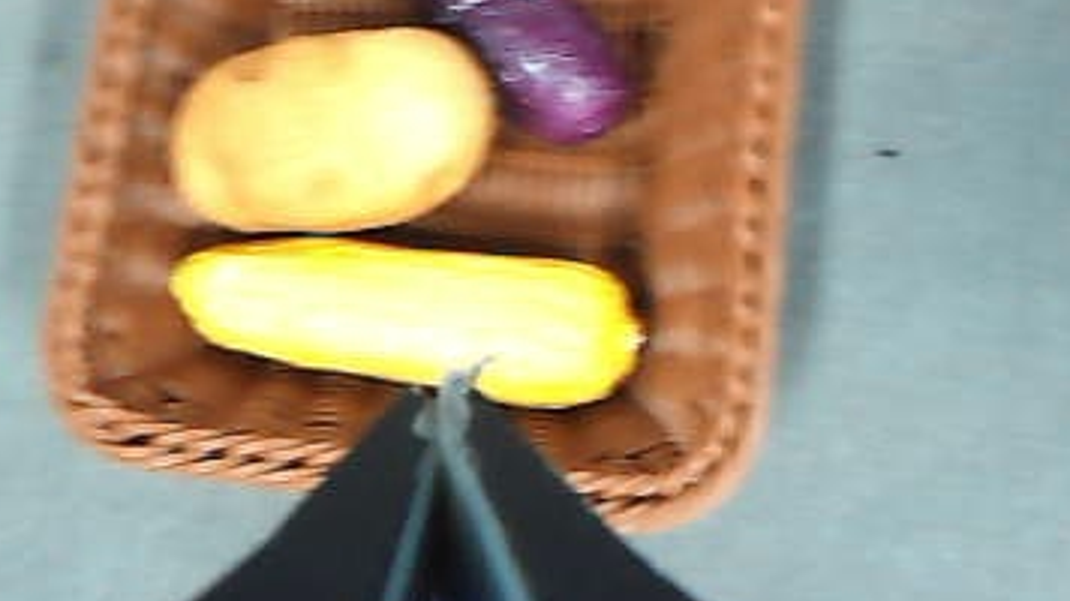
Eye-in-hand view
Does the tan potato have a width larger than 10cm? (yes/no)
no

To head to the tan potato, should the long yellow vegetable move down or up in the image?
up

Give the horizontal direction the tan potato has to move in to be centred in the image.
right

